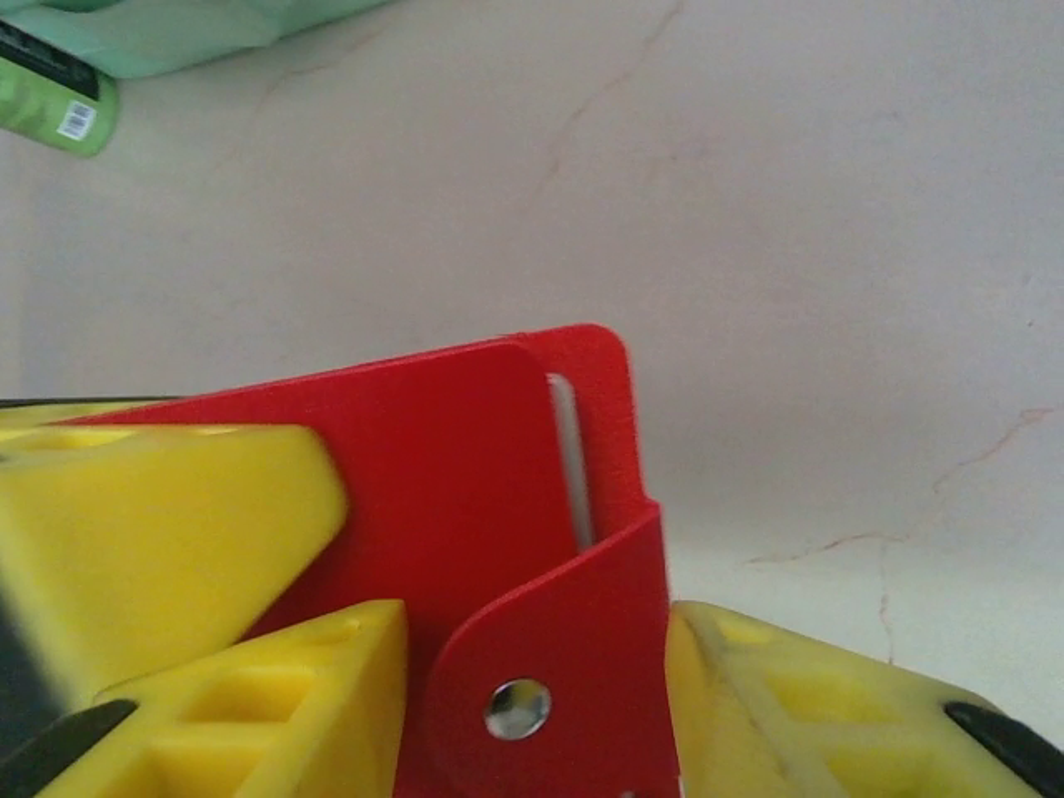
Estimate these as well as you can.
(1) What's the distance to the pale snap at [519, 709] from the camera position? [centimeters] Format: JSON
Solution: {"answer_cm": 9.3}
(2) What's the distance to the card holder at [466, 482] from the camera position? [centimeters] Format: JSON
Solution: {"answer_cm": 9.1}
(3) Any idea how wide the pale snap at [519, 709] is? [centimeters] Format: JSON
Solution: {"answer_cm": 1.0}
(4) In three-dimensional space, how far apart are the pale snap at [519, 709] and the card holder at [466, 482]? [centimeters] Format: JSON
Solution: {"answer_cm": 3.3}
